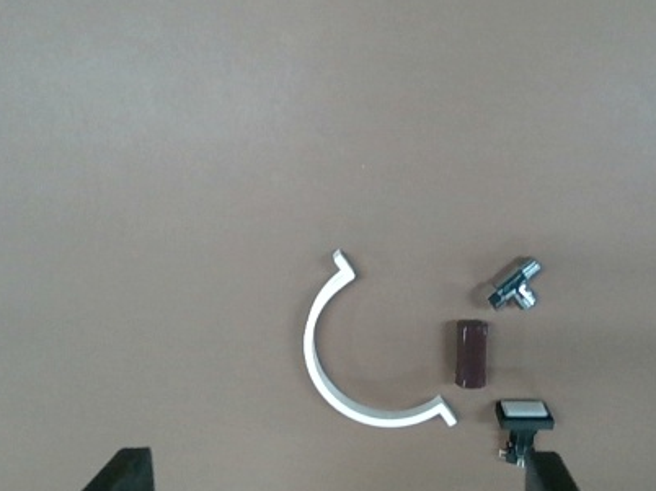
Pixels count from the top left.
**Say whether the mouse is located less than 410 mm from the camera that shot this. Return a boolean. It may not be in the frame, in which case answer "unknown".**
unknown

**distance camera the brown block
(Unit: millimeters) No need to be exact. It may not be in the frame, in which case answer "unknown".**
589

